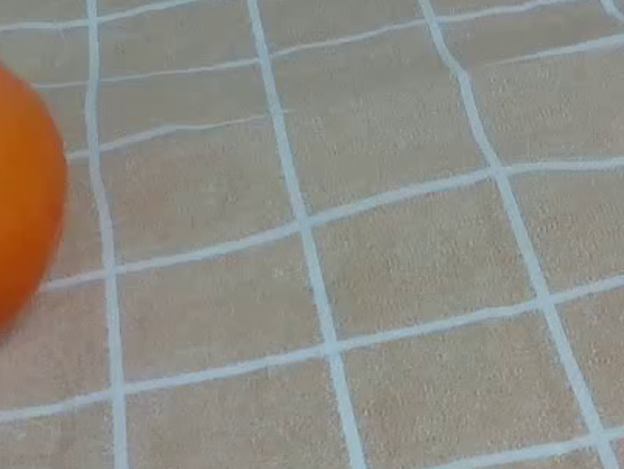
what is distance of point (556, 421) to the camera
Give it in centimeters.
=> 29.3
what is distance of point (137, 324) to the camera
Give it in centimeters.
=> 33.1
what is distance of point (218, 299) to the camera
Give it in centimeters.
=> 33.4
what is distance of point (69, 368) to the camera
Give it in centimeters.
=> 32.4
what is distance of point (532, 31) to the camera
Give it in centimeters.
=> 39.7
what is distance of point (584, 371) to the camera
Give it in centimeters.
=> 30.2
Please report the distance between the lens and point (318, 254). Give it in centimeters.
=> 34.1
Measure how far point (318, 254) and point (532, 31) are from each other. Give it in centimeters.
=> 10.2
